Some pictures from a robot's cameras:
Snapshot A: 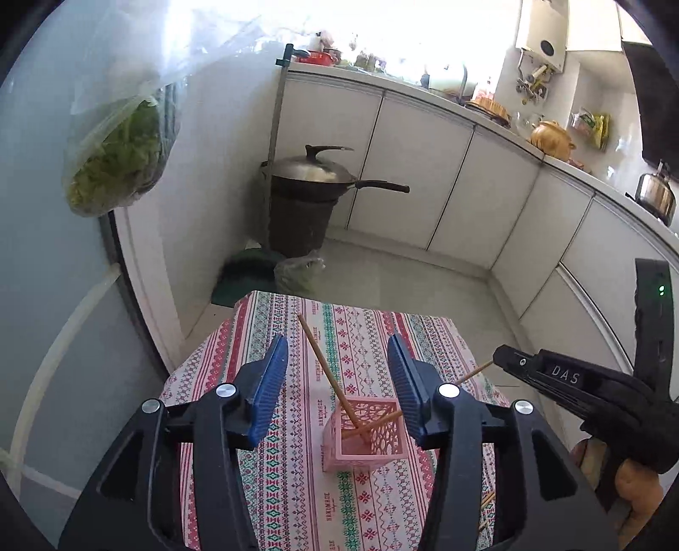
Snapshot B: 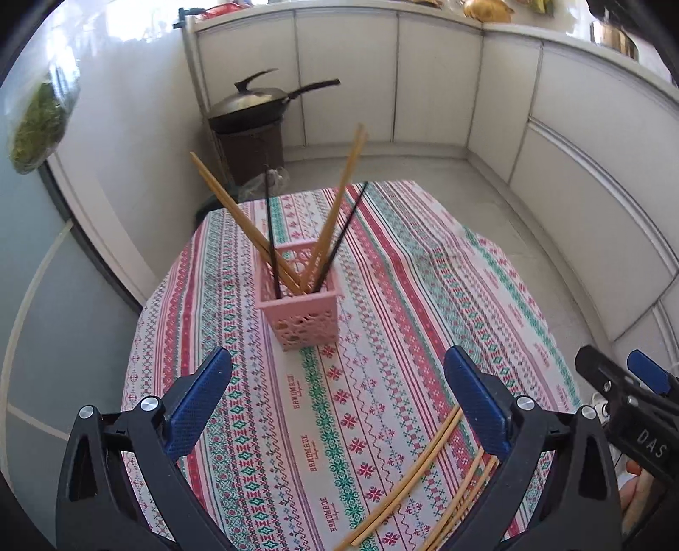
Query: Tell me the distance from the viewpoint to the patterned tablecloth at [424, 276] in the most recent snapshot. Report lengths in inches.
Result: Roughly 14.0 inches from the viewpoint.
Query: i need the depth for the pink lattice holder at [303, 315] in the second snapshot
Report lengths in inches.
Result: 9.6 inches or so.
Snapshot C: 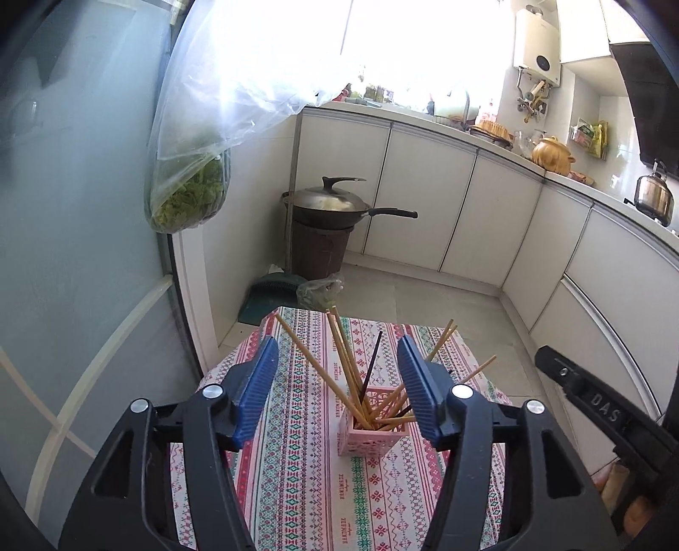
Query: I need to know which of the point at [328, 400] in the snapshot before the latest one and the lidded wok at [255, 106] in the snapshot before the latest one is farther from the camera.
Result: The lidded wok at [255, 106] in the snapshot before the latest one, it's more distant.
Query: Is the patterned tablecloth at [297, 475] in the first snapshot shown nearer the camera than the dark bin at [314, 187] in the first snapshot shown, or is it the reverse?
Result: The closer one is the patterned tablecloth.
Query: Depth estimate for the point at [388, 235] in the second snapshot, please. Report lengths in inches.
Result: I'd estimate 15.8 inches.
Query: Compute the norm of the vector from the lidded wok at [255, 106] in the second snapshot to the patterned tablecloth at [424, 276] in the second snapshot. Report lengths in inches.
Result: Looks like 27.8 inches.
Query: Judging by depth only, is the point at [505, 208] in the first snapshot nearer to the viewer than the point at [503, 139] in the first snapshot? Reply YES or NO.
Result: NO
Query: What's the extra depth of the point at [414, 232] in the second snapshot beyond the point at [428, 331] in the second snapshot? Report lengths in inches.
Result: 4.1 inches behind.
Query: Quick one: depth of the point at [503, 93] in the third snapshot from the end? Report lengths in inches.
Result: Close to 43.0 inches.
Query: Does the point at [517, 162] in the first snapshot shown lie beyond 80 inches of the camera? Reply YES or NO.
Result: NO
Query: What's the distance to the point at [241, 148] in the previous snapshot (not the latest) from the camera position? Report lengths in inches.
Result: Its depth is about 30.8 inches.
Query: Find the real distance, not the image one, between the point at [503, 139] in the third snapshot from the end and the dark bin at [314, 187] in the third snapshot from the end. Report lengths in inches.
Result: I'd say 33.4 inches.
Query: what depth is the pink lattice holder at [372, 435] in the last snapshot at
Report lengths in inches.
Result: The camera is 10.7 inches from the pink lattice holder at [372, 435] in the last snapshot.
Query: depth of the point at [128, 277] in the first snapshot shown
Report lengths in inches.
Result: Roughly 9.1 inches from the viewpoint.
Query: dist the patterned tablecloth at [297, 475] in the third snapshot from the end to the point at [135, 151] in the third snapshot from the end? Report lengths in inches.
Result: Approximately 14.3 inches.
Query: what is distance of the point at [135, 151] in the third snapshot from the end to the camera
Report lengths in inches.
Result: Roughly 4.0 inches.
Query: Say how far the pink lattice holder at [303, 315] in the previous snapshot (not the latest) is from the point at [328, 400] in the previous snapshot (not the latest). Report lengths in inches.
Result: Estimated: 3.8 inches.
